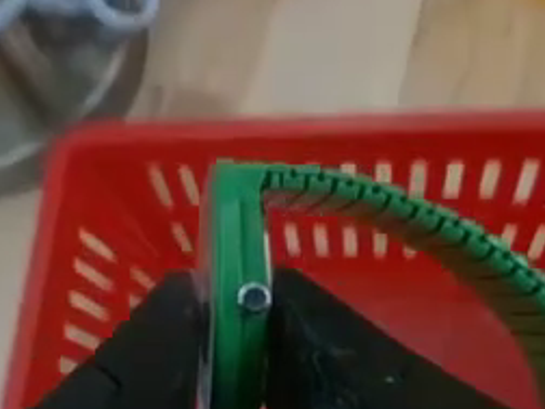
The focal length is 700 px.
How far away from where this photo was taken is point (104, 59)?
0.670 feet

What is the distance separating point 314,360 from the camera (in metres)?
0.079

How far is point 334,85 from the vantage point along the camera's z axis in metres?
0.211

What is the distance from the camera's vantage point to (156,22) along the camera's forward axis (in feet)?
0.753

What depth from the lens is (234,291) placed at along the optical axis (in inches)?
3.59

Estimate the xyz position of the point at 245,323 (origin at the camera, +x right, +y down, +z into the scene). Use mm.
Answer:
(-4, 15, 91)

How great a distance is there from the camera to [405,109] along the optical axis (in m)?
0.206

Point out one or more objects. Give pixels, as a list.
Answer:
- green ring (489, 271)

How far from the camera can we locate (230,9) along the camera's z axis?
0.228 m

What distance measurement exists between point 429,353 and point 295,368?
0.097 m

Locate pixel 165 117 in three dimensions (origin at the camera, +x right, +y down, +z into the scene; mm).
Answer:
(-33, -27, 214)

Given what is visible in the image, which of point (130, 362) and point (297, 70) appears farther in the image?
point (297, 70)

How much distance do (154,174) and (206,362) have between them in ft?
0.224

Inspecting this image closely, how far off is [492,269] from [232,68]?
0.126 metres

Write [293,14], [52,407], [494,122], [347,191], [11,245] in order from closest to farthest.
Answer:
[52,407] → [347,191] → [494,122] → [11,245] → [293,14]

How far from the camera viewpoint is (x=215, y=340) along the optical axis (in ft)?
0.297

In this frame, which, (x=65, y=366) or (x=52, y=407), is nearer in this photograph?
(x=52, y=407)

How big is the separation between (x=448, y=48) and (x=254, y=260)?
13.9 centimetres
